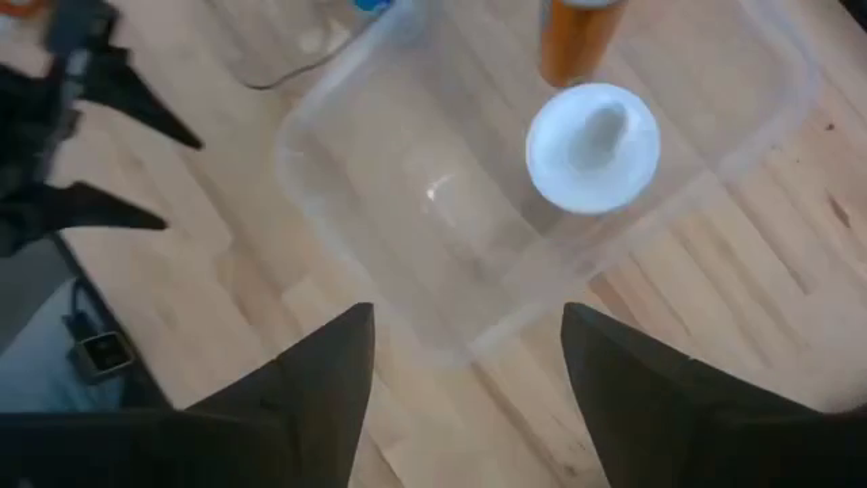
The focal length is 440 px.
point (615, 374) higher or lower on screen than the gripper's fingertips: lower
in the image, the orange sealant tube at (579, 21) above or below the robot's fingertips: above
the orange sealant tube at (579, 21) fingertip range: 18.5 centimetres
